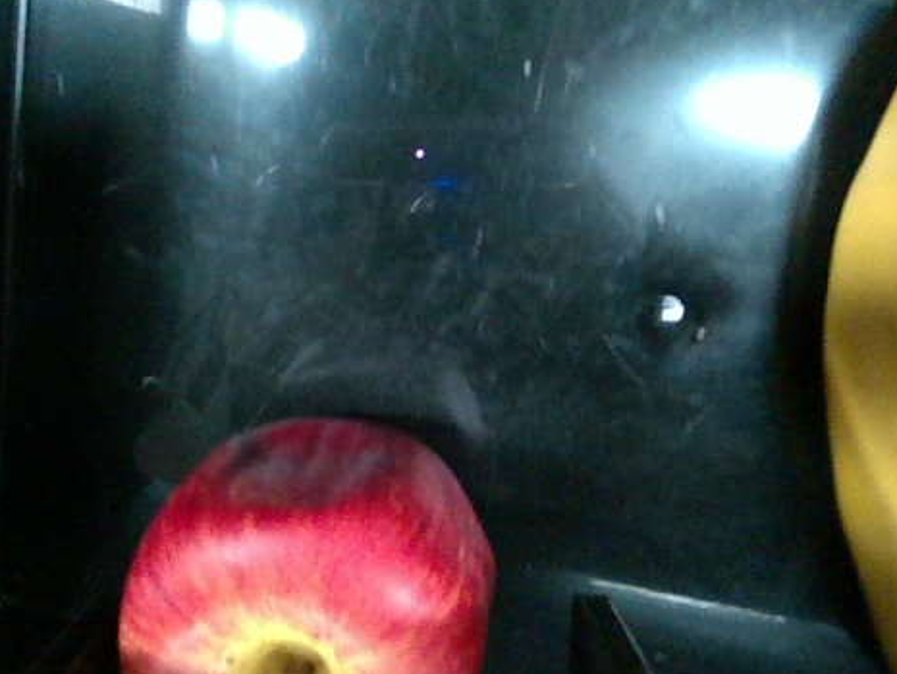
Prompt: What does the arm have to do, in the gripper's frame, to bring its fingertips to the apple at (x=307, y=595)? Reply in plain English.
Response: For the tool tip to get to the apple at (x=307, y=595), move it 0.4 cm left, 2.8 cm up and 4.4 cm back.

